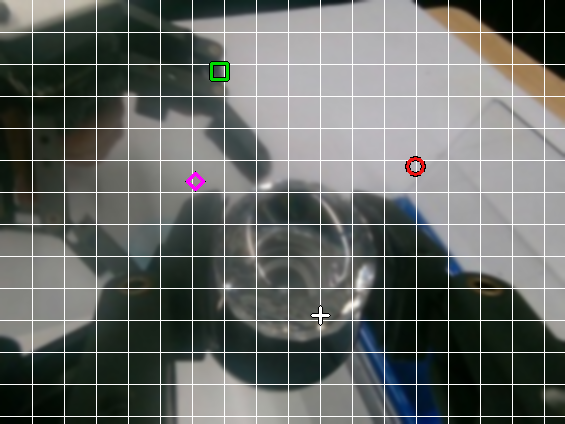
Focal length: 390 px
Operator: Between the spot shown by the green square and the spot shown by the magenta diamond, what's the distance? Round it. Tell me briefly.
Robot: Straight line: 4 in.
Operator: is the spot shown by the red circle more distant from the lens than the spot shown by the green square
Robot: yes
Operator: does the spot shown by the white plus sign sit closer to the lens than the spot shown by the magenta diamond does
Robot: yes
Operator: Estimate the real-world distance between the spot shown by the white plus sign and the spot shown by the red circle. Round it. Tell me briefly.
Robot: 11 in or so.
